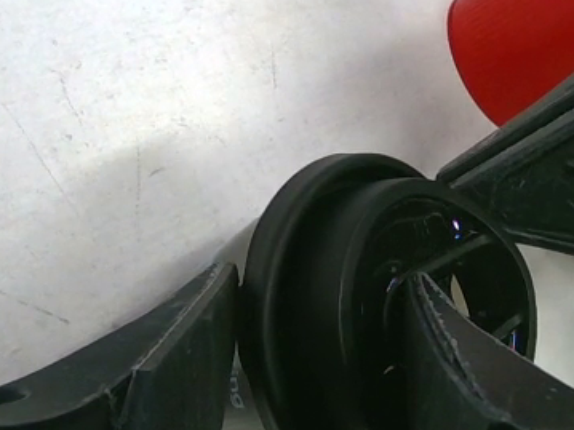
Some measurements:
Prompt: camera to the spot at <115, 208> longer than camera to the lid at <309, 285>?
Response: yes

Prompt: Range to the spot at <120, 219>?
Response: 21.9 centimetres

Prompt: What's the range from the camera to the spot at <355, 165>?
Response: 15.3 centimetres

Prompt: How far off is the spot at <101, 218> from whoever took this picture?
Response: 21.6 centimetres

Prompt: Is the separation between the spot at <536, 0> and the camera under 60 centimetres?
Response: yes

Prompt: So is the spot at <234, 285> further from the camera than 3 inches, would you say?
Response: yes

